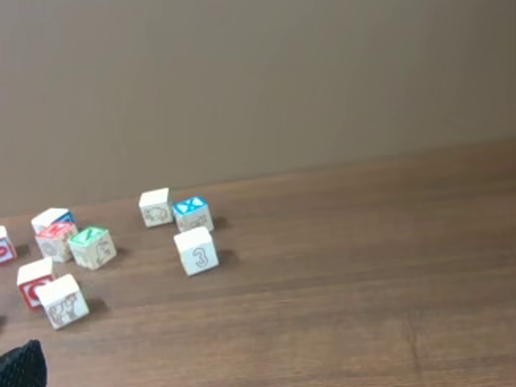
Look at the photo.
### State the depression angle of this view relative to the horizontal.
25 degrees

